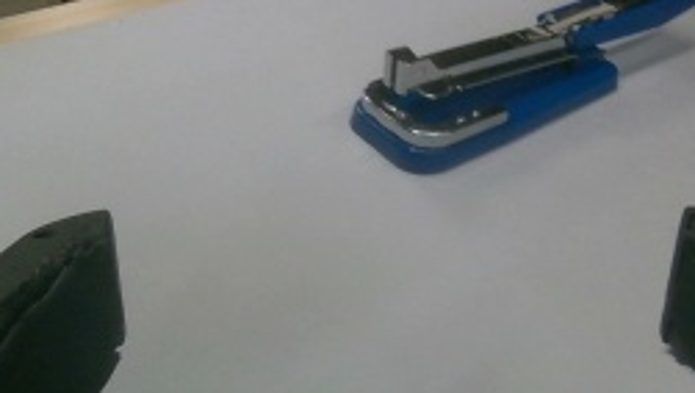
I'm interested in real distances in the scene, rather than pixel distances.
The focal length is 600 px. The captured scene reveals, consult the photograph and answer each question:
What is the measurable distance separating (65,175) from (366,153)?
0.414ft

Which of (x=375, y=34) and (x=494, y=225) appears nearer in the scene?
(x=494, y=225)

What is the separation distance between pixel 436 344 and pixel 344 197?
74mm

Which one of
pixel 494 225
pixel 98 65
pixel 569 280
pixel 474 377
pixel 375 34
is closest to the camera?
pixel 474 377

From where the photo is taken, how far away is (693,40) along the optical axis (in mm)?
349

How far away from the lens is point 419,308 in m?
0.193

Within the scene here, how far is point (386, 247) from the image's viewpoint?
214mm

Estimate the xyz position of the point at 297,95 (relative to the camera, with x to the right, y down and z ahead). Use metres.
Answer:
(-0.025, -0.050, 0.296)

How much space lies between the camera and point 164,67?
0.317 meters

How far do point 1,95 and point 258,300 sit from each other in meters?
0.194

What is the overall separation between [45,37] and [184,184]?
0.176m

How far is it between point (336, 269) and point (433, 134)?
0.240 ft

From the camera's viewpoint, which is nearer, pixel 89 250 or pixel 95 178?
pixel 89 250

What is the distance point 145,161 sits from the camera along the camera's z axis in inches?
9.89

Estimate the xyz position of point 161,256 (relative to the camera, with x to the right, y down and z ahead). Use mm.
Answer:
(-65, 21, 209)

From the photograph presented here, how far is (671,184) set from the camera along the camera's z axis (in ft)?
0.803

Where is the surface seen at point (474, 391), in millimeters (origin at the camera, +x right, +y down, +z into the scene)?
(36, 55, 170)

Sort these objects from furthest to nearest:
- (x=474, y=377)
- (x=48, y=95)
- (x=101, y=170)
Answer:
(x=48, y=95) → (x=101, y=170) → (x=474, y=377)

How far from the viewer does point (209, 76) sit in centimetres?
31.0

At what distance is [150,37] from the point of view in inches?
13.53

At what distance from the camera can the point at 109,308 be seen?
0.085 meters
